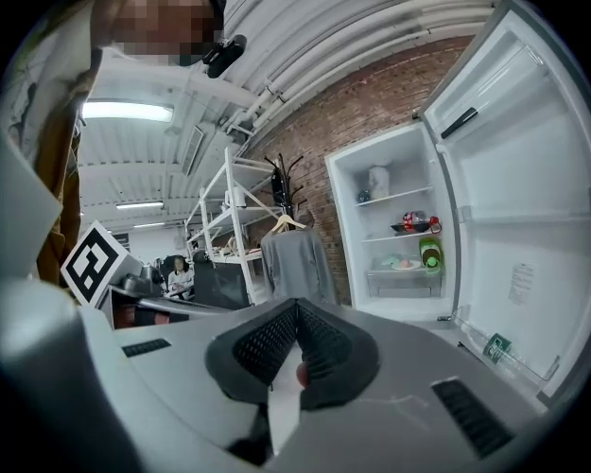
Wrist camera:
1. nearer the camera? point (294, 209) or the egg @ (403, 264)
egg @ (403, 264)
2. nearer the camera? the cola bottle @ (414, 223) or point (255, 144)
cola bottle @ (414, 223)
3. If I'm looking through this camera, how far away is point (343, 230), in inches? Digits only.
25.7
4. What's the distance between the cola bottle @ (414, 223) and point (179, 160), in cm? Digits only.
362.6
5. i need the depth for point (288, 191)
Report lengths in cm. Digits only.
101.2
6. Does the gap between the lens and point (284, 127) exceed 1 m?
yes
